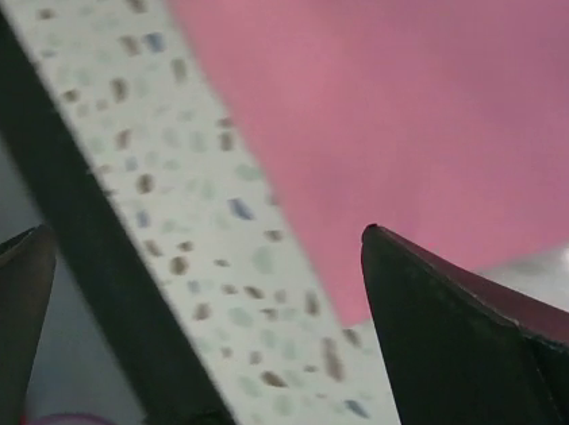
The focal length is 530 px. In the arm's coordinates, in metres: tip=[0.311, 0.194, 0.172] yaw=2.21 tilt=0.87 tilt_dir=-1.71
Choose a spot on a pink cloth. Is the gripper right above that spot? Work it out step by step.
Pink cloth: at (404, 12)
Going straight down, the gripper lands at: (420, 136)
Offset right in the picture ≈ -0.015 m
Offset up in the picture ≈ 0.060 m
Picture right, in the arm's axes = (cos(yaw), sin(yaw)) = (cos(2.21), sin(2.21)) = (-0.597, 0.803)
Picture up, in the arm's axes = (-sin(yaw), cos(yaw)) = (-0.803, -0.597)
Move = offset right * picture right + offset up * picture up = -0.015 * (-0.597, 0.803) + 0.060 * (-0.803, -0.597) = (-0.039, -0.048) m
Target = tip + move = (0.311, 0.194) + (-0.039, -0.048) = (0.272, 0.146) m
Length of the move = sqrt((-0.039)^2 + (-0.048)^2) = 0.062 m
Lined up (within 0.02 m)? 0.062 >= 0.02, so no
